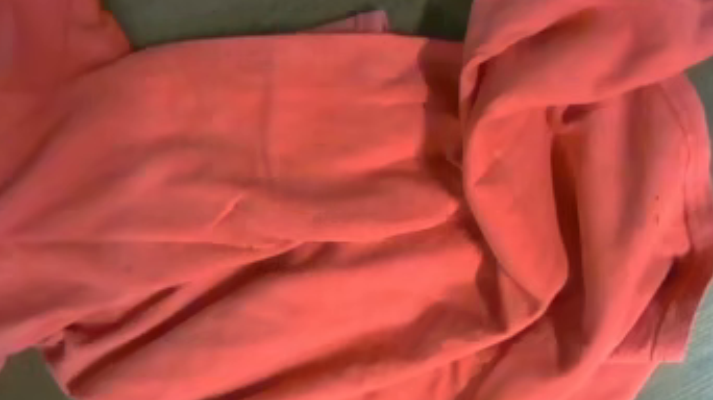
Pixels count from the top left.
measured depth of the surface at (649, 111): 0.316 meters
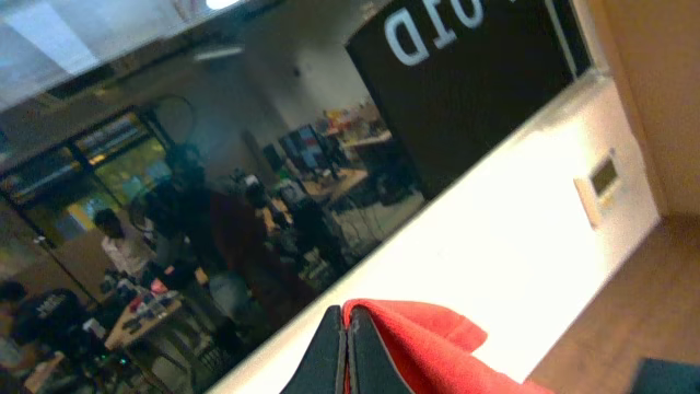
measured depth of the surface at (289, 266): 0.546 meters
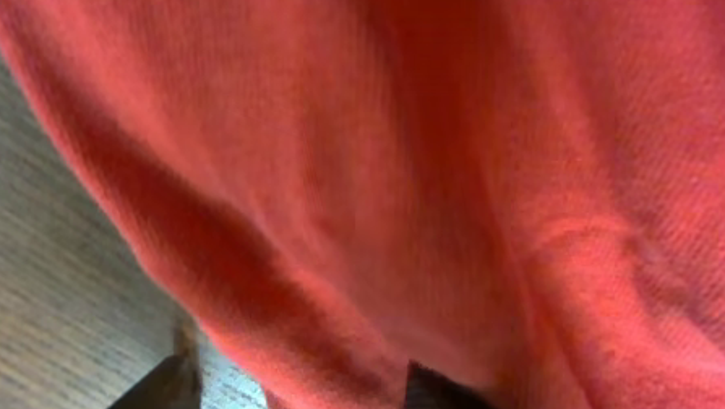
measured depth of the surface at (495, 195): 0.087 meters
